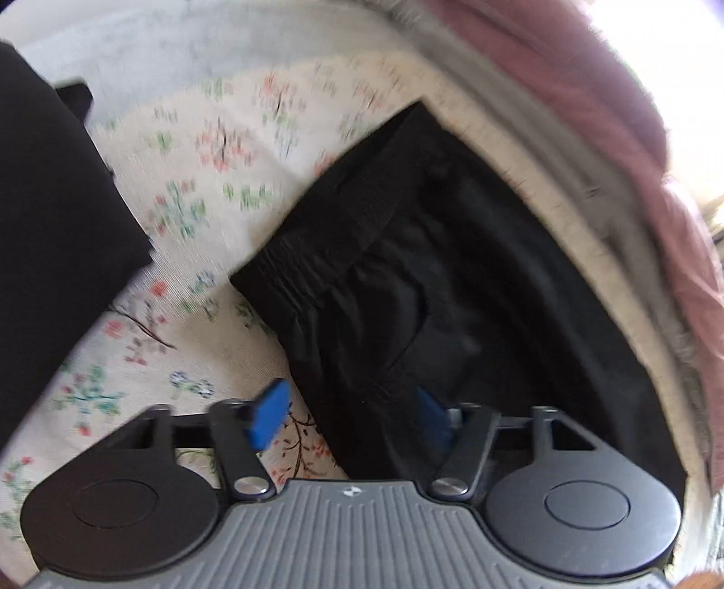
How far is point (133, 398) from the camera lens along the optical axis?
0.477 feet

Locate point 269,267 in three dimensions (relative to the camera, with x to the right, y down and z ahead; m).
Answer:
(-0.049, -0.023, 0.191)

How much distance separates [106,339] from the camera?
0.486 feet

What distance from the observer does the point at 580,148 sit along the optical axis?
1.440 feet

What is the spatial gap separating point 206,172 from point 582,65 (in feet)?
2.20

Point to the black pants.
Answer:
[452, 280]

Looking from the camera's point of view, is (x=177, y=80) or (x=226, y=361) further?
(x=177, y=80)

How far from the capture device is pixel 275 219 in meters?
0.24

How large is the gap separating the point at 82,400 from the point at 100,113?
0.761ft

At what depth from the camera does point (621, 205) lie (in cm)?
42.3

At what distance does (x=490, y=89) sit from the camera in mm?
483

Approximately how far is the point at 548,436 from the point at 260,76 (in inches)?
15.95

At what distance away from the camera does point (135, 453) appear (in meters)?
0.06

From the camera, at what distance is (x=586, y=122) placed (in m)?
0.43

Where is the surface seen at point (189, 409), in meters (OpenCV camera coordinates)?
(-0.088, 0.055, 0.159)

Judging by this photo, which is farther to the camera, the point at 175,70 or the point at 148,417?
the point at 175,70

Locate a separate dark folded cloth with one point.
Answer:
[54, 235]

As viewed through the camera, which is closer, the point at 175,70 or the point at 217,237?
the point at 217,237

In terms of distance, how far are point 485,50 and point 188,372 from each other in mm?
691

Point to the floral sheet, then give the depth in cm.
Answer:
[204, 190], 21.8 cm
